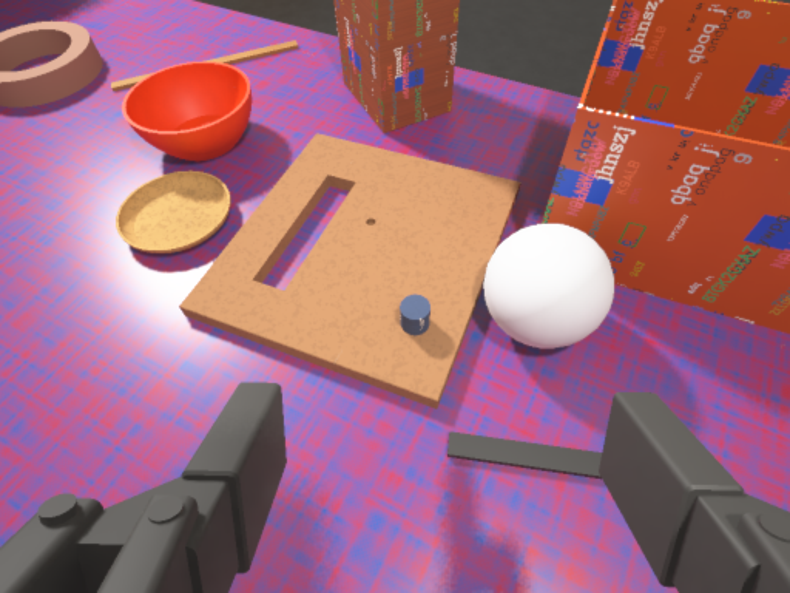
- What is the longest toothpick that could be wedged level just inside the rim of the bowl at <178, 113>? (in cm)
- 9.0 cm
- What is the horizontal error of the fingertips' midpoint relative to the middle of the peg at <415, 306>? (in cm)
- 11.0 cm
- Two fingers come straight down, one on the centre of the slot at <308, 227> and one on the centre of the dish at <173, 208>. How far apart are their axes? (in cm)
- 9.8 cm
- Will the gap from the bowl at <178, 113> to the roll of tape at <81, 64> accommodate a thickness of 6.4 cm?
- yes
